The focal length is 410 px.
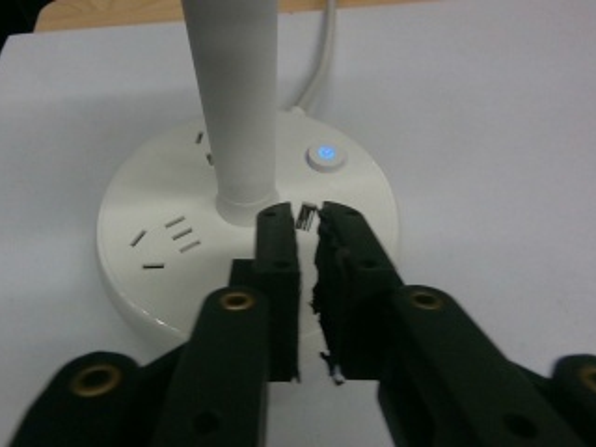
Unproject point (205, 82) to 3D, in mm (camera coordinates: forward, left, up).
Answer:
(107, 25, 38)

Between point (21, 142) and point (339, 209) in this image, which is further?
point (21, 142)

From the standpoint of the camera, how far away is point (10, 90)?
238mm

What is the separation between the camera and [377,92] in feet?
0.817

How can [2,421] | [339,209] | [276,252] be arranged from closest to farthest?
1. [276,252]
2. [339,209]
3. [2,421]

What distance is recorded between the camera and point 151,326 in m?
0.129

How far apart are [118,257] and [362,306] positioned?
9.8 centimetres

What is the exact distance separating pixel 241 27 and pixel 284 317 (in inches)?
2.61

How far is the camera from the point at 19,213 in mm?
185

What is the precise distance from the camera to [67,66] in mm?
254

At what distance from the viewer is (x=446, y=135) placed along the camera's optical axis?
22.8cm

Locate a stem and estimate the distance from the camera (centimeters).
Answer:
[237,103], 11.0 centimeters

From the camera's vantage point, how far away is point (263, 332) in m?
0.065

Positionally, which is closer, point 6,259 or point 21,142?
point 6,259

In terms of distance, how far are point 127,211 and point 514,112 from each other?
0.722 ft

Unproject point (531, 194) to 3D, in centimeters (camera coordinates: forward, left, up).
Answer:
(20.6, -11.4, 1.4)

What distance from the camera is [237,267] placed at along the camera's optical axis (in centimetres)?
8.7

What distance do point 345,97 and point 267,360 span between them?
208 millimetres
